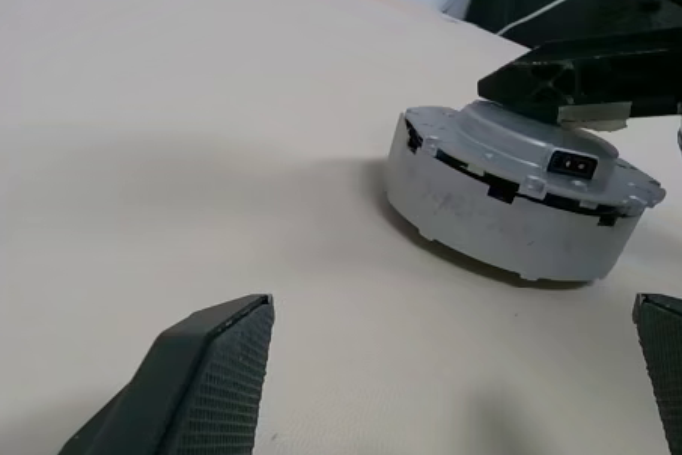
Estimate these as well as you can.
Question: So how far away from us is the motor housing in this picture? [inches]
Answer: 8 inches.

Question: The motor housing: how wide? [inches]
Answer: 2 inches.

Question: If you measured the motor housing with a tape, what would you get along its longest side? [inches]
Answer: 4 inches.

